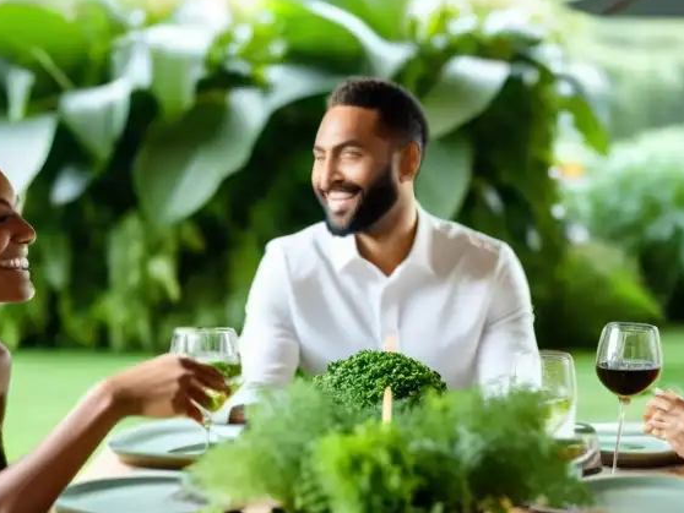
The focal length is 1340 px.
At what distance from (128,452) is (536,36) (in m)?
4.72

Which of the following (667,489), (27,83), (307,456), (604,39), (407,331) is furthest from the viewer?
(604,39)

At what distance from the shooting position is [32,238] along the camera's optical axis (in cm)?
210

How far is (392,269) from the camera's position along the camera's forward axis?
3.07 meters

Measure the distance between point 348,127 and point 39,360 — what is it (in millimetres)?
3945

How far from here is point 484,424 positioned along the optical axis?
139cm

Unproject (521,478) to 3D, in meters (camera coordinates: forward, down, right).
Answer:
(1.40, 0.23, 0.19)

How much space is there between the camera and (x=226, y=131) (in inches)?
245

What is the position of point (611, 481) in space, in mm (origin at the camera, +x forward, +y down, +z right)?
(1944, 329, 392)

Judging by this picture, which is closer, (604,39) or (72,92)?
(72,92)

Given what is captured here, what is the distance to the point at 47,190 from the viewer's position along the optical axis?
6534 mm

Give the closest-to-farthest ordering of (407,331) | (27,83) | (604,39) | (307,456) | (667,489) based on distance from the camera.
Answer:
(307,456) < (667,489) < (407,331) < (27,83) < (604,39)

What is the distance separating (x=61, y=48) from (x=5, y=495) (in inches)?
203

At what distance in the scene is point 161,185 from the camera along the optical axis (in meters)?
6.22

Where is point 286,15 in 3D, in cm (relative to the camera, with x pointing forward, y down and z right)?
(634, -113, -26)

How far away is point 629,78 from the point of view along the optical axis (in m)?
11.8

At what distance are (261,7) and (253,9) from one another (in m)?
0.36

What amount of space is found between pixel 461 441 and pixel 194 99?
5099 millimetres

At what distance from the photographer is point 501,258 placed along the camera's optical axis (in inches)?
121

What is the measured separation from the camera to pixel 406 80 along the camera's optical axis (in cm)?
632

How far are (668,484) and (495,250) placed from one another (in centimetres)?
120

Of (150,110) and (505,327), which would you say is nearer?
(505,327)

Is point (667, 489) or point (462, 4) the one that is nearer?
point (667, 489)
